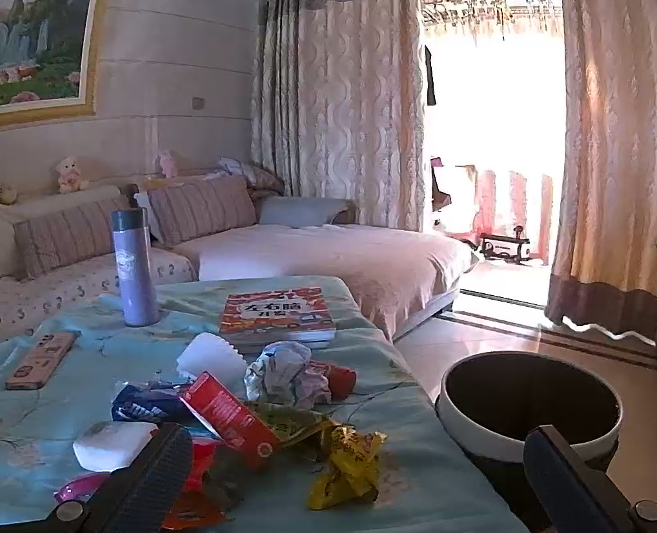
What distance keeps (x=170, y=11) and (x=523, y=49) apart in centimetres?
257.4

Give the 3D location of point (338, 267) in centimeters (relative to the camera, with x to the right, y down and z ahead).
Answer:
(3.6, 0.2, 141.9)

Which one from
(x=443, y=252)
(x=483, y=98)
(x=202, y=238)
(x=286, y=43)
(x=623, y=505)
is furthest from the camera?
(x=483, y=98)

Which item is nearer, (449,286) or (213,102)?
(449,286)

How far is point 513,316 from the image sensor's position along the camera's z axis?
1.935 metres

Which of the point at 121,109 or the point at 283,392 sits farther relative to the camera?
the point at 121,109

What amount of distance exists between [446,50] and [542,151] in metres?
1.150

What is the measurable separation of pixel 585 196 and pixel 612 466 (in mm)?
1309

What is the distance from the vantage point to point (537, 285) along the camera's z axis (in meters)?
2.498

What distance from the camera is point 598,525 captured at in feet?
0.176

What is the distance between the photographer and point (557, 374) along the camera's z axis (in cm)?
40.8

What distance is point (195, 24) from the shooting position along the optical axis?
2.393 meters

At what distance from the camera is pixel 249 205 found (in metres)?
2.513

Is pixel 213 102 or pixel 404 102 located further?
pixel 213 102

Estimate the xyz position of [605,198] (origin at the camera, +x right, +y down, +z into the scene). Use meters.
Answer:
(1.333, -0.375, 1.578)

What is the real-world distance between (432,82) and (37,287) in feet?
10.419

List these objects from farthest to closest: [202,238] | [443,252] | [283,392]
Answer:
1. [202,238]
2. [443,252]
3. [283,392]

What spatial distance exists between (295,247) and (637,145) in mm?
1720

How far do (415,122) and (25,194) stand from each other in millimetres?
2262

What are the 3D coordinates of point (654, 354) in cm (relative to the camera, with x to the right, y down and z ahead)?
(154.4, 37.1, 138.7)

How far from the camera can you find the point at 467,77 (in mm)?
2893

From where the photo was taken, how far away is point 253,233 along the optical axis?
2.123 m

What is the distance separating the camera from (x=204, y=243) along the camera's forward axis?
198.0 centimetres
